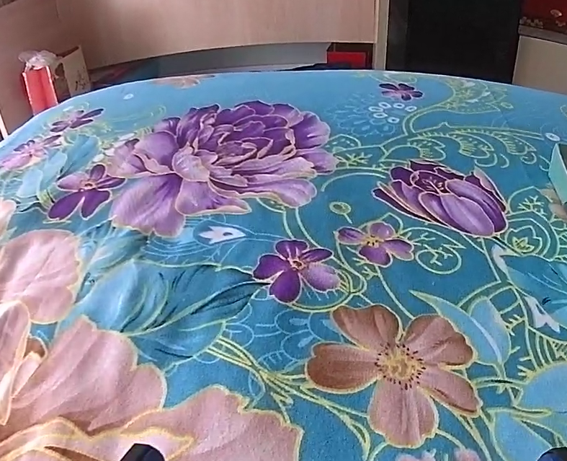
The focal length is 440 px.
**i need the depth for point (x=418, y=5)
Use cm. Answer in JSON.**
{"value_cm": 116.9}

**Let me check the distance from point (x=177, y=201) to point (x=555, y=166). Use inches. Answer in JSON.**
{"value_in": 11.0}

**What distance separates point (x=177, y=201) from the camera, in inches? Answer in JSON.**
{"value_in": 12.2}

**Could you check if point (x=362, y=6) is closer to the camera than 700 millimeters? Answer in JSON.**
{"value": false}

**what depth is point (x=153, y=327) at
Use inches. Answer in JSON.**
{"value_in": 8.5}

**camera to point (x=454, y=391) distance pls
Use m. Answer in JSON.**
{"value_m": 0.169}

